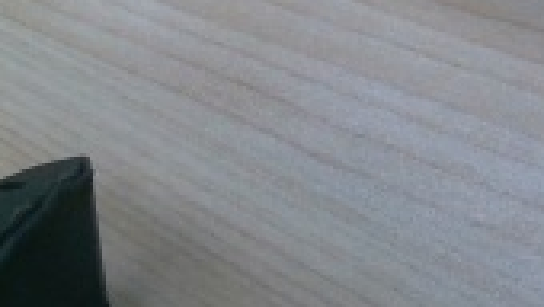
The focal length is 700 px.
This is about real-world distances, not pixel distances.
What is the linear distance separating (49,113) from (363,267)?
5.8cm

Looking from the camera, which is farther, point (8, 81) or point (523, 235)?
point (8, 81)

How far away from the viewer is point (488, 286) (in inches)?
3.93

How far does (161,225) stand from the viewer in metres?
0.109

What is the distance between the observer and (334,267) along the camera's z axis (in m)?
0.103

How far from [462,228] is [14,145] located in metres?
0.073

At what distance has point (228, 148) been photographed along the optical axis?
114 millimetres

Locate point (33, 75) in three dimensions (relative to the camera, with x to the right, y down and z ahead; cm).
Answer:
(-4.0, -1.4, 12.3)

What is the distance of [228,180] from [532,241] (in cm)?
4.8

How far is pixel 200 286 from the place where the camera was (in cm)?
10.4

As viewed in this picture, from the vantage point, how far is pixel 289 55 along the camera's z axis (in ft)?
0.395

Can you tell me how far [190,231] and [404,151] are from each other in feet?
0.117

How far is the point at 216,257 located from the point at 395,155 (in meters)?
0.032

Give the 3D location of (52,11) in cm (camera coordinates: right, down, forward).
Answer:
(-3.9, -2.6, 12.9)

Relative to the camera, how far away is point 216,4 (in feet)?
0.415

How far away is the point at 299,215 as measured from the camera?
10.8 centimetres

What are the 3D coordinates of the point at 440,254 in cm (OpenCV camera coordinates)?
(2.5, 1.5, 10.3)

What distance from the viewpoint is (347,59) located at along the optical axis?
0.119m

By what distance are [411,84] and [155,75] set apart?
0.044 meters

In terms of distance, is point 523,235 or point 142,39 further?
point 142,39
